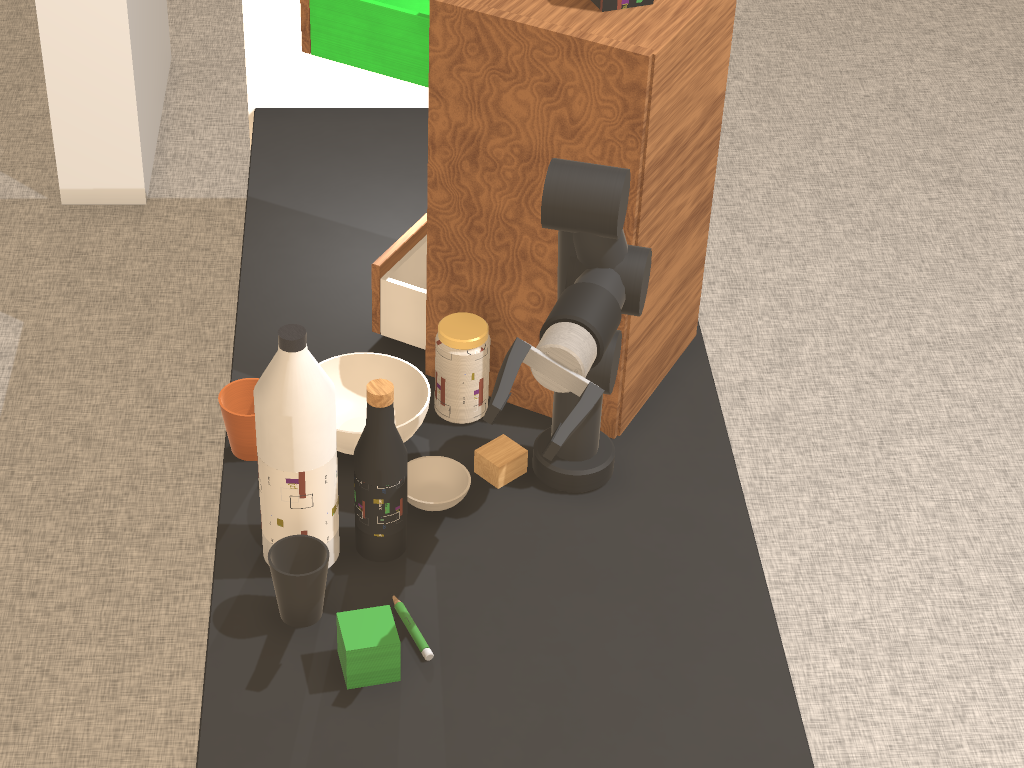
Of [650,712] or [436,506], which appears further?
[436,506]

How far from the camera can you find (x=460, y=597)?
81.10 inches

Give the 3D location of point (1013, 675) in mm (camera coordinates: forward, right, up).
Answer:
(2928, 805, -468)

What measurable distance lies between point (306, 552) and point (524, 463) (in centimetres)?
33.5

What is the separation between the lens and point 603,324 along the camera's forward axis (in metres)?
1.90

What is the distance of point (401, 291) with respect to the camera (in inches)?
93.30

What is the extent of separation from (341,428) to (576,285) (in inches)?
18.78

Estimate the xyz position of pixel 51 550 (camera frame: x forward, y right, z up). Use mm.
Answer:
(3077, -777, -281)

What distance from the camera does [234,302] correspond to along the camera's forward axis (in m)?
3.68

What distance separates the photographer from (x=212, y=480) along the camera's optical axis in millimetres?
3236

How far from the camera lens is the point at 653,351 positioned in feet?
7.62

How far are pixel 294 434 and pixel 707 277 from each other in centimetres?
198.9

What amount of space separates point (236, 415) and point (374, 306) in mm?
301

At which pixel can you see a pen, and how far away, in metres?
(413, 629), 2.002 metres

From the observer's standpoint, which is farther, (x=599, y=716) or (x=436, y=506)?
(x=436, y=506)

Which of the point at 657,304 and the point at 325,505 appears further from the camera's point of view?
the point at 657,304

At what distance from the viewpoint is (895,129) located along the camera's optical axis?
171.35 inches

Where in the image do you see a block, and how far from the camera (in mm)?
(500, 461), 2202 mm

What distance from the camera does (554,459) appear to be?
220.6cm
